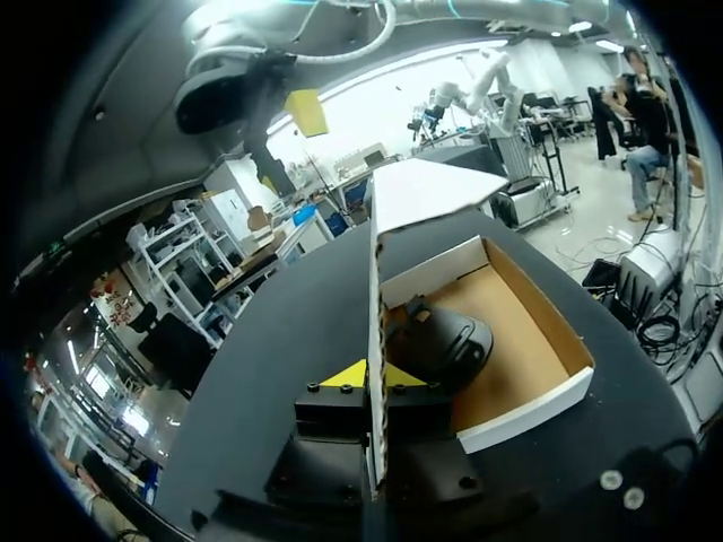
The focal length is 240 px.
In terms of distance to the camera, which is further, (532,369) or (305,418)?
(532,369)

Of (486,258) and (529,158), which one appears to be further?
(529,158)

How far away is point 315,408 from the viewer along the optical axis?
69mm

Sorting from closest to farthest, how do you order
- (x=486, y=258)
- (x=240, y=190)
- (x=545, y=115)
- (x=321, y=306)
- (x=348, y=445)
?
(x=348, y=445) < (x=486, y=258) < (x=321, y=306) < (x=545, y=115) < (x=240, y=190)

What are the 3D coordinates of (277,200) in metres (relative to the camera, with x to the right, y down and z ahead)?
(-1.969, -1.642, 4.498)

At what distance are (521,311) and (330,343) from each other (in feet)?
0.80

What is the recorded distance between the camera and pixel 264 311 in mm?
567

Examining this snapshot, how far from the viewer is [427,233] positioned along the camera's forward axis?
0.45 m

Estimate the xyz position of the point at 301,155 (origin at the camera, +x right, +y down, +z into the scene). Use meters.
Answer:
(-1.392, -2.438, 4.083)

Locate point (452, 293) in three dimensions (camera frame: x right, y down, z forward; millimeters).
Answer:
(90, 15, 256)

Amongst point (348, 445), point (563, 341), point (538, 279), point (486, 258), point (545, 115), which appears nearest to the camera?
point (348, 445)

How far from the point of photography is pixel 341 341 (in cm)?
31.0

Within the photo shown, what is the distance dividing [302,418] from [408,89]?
500.1 cm

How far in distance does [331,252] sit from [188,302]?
2610mm

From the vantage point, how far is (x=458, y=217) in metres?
0.44

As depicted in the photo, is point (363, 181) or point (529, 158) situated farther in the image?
point (363, 181)

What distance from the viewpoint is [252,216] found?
4.793 feet

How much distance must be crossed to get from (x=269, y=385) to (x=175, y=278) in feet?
9.14

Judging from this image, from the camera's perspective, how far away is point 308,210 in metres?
2.02

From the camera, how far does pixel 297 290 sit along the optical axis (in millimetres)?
561

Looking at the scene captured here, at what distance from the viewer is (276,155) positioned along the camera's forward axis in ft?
13.29

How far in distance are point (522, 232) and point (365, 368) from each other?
1815mm

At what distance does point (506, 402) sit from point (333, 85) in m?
4.83
